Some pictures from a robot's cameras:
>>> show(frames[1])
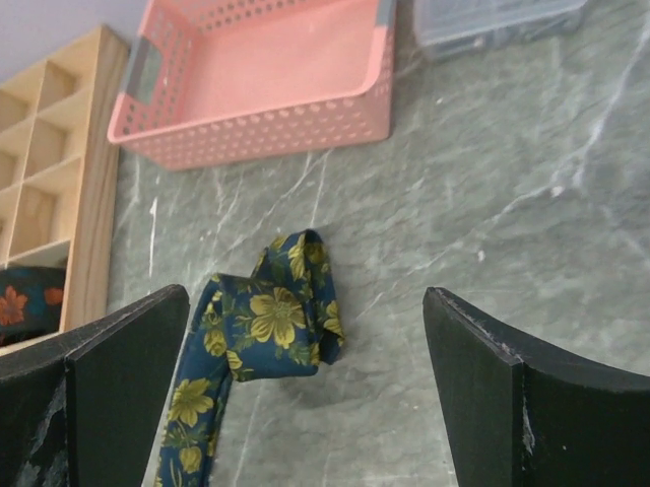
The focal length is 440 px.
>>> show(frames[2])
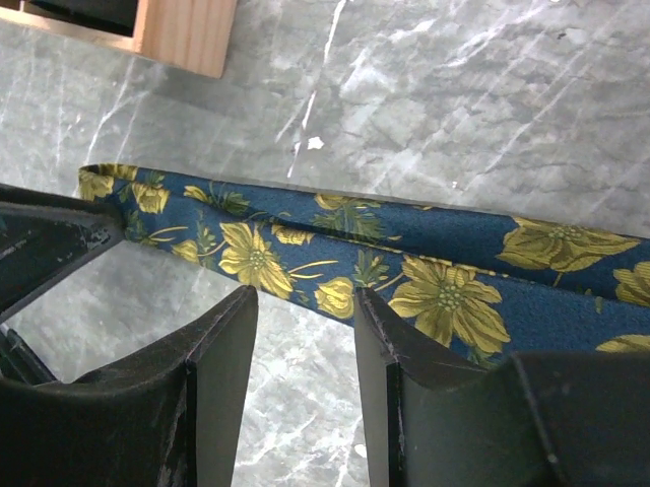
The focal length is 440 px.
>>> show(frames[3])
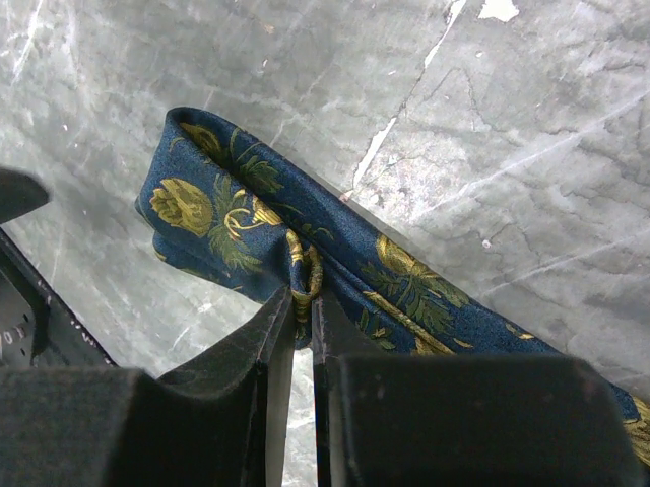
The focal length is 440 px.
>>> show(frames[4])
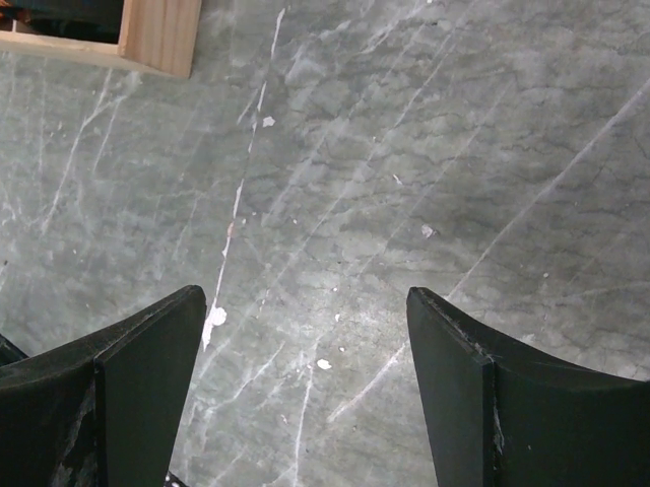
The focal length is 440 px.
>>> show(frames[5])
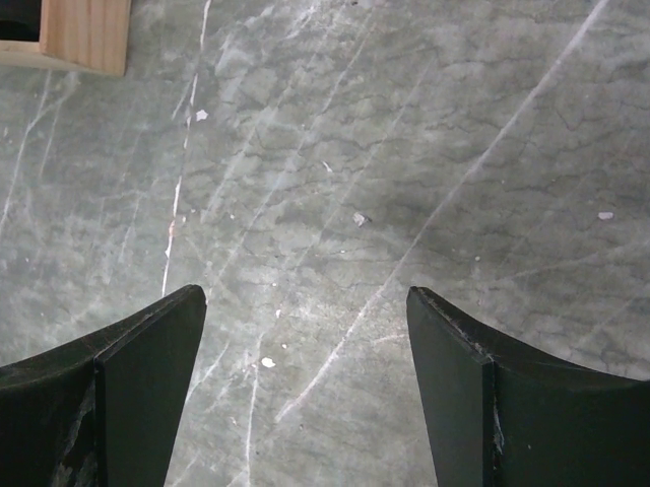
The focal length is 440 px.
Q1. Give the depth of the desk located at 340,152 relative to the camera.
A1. 20.9 centimetres.

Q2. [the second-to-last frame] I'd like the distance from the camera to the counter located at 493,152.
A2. 19.9 centimetres.

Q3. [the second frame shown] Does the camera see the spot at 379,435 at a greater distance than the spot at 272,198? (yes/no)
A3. No.

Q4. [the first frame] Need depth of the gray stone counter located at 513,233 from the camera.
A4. 33.6 centimetres.

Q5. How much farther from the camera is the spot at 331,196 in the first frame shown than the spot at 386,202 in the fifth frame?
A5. 21.4 centimetres.

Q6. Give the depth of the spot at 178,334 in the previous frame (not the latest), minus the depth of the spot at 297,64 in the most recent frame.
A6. -9.3 centimetres.

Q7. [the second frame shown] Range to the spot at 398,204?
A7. 17.6 centimetres.

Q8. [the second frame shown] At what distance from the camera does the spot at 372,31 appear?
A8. 18.1 centimetres.

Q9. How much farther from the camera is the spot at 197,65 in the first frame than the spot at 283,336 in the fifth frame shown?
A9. 32.3 centimetres.

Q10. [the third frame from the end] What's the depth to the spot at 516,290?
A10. 12.4 centimetres.

